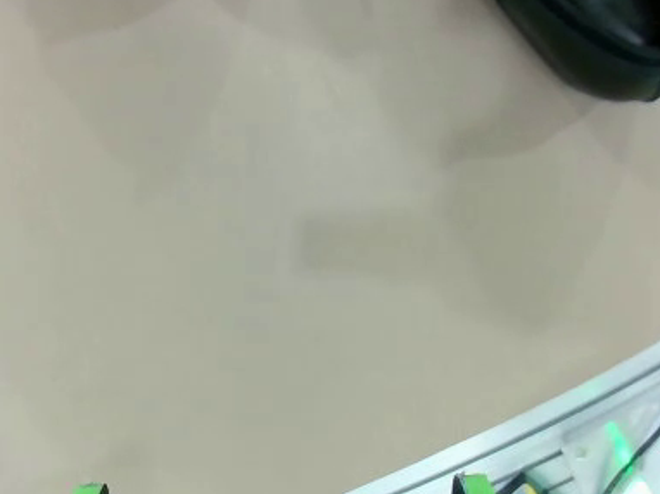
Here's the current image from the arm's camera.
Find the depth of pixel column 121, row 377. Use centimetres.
36.1
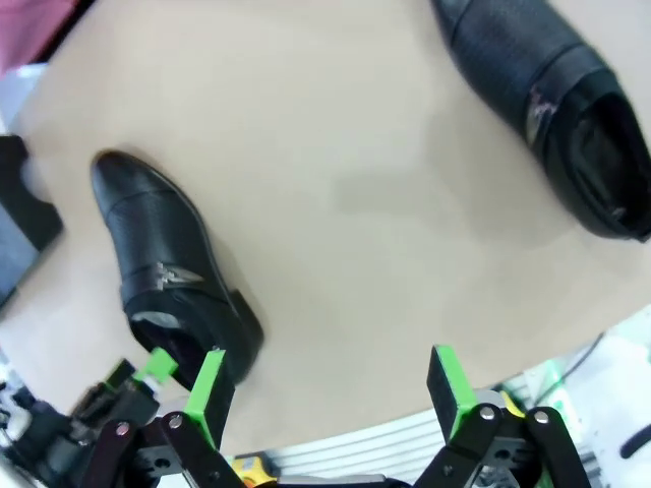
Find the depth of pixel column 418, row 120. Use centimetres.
28.2
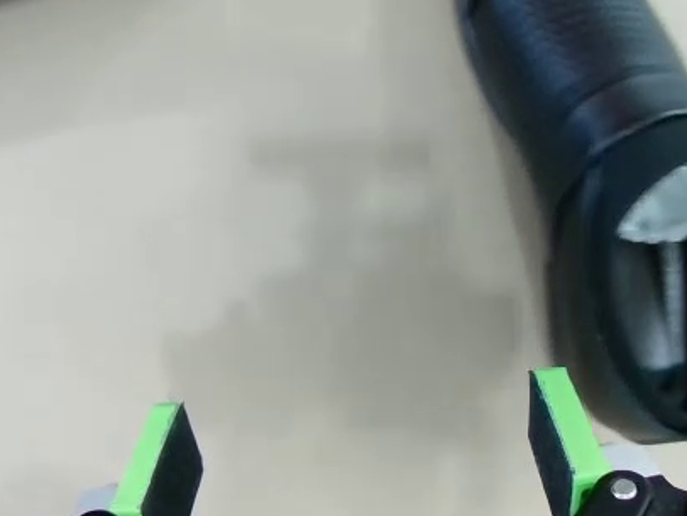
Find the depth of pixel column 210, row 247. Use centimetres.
26.6
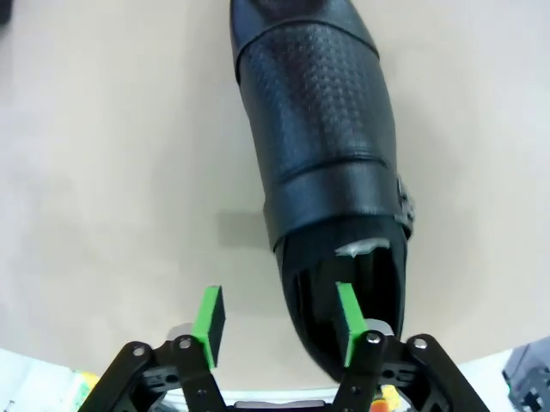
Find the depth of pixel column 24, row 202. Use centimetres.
22.5
